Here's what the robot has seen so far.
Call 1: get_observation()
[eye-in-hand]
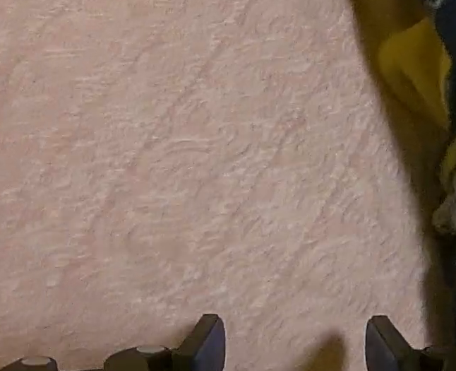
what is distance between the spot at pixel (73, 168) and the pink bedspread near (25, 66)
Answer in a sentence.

Going straight from the spot at pixel (73, 168) to the pink bedspread near (25, 66) covers 4.4 centimetres.

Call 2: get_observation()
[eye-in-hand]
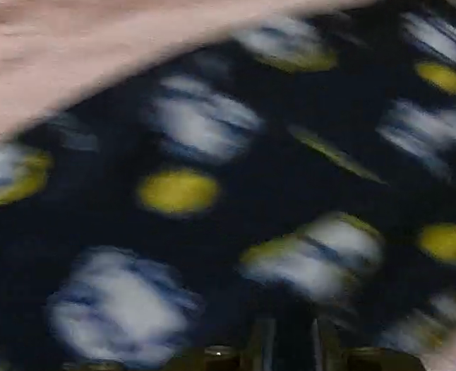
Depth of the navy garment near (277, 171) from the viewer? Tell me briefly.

The navy garment near (277, 171) sits 22.9 centimetres from the camera.

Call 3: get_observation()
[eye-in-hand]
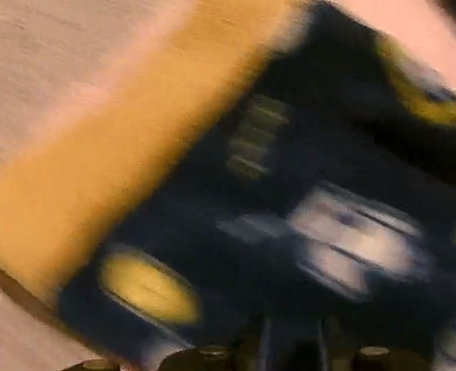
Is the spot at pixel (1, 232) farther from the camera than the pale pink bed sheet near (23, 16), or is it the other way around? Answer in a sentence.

Given the spot at pixel (1, 232) and the pale pink bed sheet near (23, 16), the farther one from the lens is the pale pink bed sheet near (23, 16).

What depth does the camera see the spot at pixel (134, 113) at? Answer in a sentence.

Looking through the camera, the spot at pixel (134, 113) is about 21.1 centimetres away.

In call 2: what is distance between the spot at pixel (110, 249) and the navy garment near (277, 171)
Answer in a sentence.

The estimated distance from the navy garment near (277, 171) to the spot at pixel (110, 249) is 8.0 centimetres.

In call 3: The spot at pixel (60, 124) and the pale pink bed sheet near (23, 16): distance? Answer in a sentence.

The Euclidean distance from the spot at pixel (60, 124) to the pale pink bed sheet near (23, 16) measures 10.8 centimetres.

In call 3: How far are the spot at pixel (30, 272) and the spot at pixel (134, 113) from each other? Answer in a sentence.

Measured in 3D, the distance from the spot at pixel (30, 272) to the spot at pixel (134, 113) is 7.6 centimetres.

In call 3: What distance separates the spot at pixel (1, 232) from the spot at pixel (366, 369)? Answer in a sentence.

distance from the spot at pixel (1, 232) to the spot at pixel (366, 369) is roughly 15.1 centimetres

